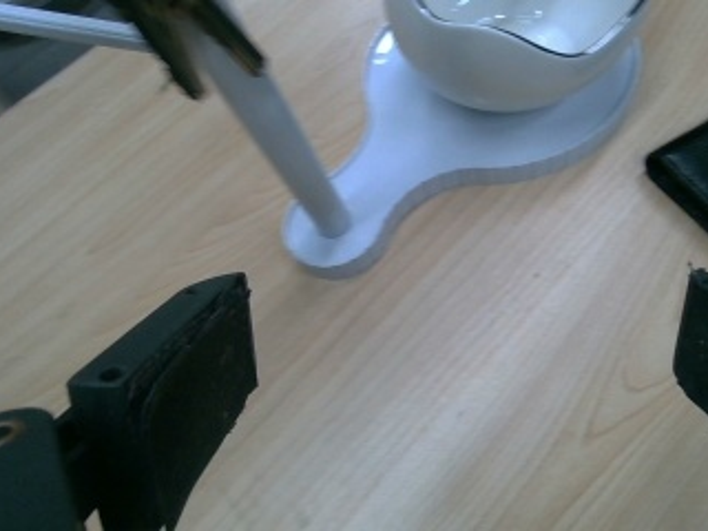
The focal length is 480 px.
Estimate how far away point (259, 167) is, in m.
0.310
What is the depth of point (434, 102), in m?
0.291
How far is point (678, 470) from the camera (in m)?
0.199
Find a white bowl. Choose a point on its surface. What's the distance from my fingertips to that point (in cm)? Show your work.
Where the fingertips would meet: at (452, 297), depth ≈ 11.4 cm
White bowl: at (503, 54), depth ≈ 20.9 cm
Forward = object depth - fingertip depth = 20.9 - 11.4 = 9.5 cm
Right of the fingertips ≈ 3.0 cm
Down from the fingertips ≈ -10.0 cm
Straight-line distance = √(forward² + right² + down²) = √(9.5² + 3.0² + (-10.0)²) = 14.1 cm
